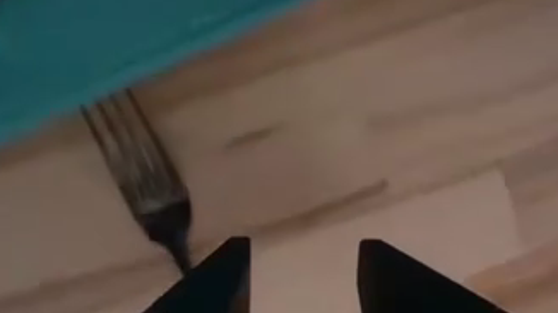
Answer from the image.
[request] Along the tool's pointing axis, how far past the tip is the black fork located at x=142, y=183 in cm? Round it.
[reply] 12 cm.
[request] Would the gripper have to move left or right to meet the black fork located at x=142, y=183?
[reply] Left.
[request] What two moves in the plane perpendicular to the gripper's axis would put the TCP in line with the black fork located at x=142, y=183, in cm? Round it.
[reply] Left by 6 cm; down by 3 cm.
